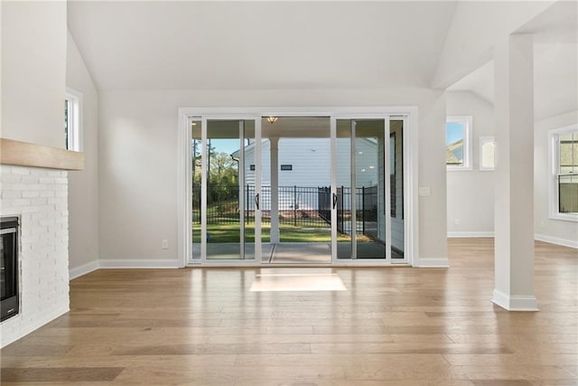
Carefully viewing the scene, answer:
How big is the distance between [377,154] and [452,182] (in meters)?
4.23

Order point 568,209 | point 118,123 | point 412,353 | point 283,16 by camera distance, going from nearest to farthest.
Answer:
1. point 412,353
2. point 283,16
3. point 118,123
4. point 568,209

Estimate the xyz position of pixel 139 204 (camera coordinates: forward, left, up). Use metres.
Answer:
(5.44, 2.23, -0.18)

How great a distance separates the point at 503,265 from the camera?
3.55 m

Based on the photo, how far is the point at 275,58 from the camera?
5.04 meters

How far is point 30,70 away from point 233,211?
10.3ft

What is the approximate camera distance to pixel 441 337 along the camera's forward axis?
9.02ft

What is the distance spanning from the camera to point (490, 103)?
881 centimetres

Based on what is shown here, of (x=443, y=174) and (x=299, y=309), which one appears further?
(x=443, y=174)

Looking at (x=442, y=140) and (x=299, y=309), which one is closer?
(x=299, y=309)

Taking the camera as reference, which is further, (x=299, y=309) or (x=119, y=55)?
(x=119, y=55)

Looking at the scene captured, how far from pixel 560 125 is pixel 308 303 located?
6980 mm

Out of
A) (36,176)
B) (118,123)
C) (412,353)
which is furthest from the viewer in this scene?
(118,123)

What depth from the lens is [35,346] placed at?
2.63 meters

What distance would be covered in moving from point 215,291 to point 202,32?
3.28 m

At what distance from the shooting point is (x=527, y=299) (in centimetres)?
341

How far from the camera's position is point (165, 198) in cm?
544

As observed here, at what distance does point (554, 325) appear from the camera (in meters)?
3.00

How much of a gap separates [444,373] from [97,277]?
433 cm

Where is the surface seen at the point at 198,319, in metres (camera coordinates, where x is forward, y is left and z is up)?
(3.18, 0.79, -1.11)

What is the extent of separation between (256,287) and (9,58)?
3.15 m

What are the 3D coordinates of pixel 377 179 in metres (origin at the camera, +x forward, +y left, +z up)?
(5.59, -1.37, 0.21)

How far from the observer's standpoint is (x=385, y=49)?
16.2 feet
